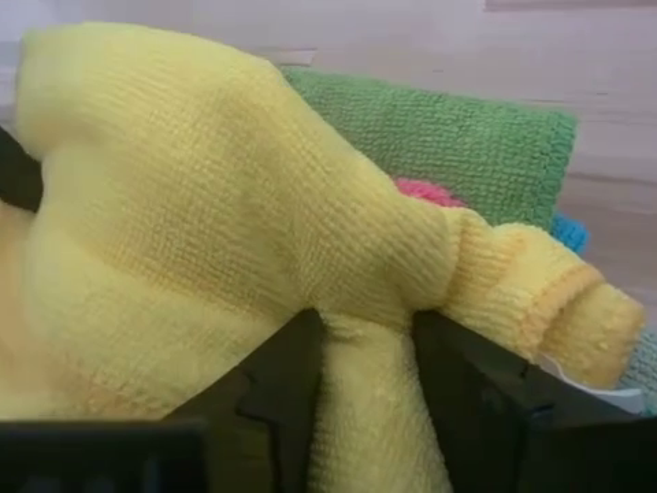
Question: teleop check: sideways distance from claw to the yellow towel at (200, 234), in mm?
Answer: 40 millimeters to the left

